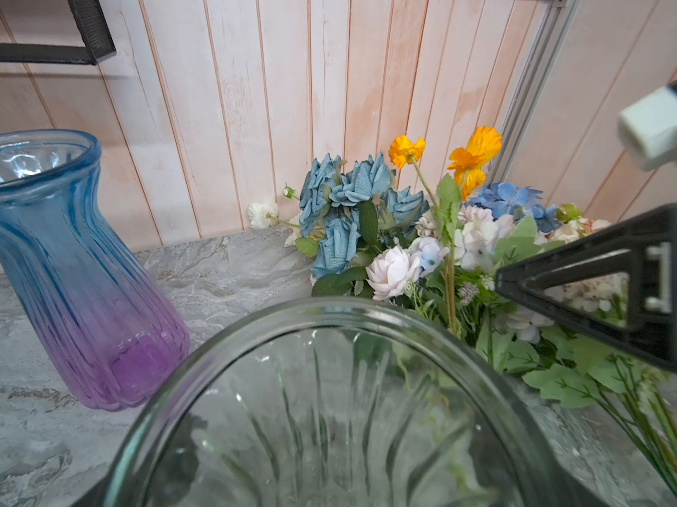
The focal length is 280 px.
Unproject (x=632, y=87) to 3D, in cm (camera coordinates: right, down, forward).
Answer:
(50.2, -26.5, 50.3)

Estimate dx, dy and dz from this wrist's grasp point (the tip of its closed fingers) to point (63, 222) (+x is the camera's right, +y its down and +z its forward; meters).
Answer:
(-0.175, -0.073, 0.089)

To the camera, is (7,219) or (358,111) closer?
(7,219)

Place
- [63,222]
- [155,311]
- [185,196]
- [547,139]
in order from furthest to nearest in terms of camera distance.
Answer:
[547,139] → [185,196] → [155,311] → [63,222]

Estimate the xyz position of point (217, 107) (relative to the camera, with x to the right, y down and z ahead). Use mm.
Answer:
(-186, -209, 439)

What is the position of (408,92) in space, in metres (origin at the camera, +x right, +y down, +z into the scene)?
(0.134, -0.288, 0.554)

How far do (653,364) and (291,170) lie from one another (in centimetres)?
50.8

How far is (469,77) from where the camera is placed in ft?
1.929

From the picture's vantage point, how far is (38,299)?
0.644ft

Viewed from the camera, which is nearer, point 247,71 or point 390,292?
point 390,292

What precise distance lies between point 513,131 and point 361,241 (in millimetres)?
563

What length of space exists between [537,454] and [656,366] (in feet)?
0.322

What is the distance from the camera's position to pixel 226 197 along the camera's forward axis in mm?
512

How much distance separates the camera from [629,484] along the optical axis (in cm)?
25.2

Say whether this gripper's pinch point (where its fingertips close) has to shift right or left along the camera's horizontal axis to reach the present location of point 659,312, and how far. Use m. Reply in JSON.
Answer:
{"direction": "right", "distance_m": 0.139}

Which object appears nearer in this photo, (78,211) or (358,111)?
(78,211)

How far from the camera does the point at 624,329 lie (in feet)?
0.425

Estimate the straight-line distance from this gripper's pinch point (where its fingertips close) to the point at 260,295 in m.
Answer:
0.323

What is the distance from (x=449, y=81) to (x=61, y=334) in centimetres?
67.6

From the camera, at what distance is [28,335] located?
0.330m

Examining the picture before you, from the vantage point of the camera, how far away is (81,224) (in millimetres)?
195

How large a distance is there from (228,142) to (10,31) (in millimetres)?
250

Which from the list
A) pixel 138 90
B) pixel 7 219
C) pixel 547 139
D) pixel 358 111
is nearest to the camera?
pixel 7 219

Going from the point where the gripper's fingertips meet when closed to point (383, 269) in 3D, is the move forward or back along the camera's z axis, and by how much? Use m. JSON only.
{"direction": "forward", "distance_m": 0.181}

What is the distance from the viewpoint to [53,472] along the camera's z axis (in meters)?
0.231

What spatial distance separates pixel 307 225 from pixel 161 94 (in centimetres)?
28.8

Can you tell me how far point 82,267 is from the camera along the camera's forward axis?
0.203 meters
